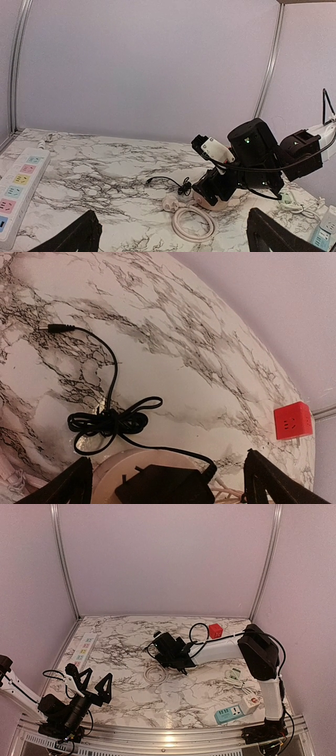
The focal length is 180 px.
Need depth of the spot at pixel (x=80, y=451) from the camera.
0.123 m
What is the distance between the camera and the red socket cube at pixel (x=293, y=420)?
0.254 m
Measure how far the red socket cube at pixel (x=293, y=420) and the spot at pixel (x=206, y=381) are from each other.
0.186 m
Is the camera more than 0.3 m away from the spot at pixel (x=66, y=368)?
No
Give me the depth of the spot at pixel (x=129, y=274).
0.227 m
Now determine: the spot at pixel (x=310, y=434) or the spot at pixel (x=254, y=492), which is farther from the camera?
The spot at pixel (x=310, y=434)
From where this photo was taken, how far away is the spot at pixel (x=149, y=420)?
0.164 m
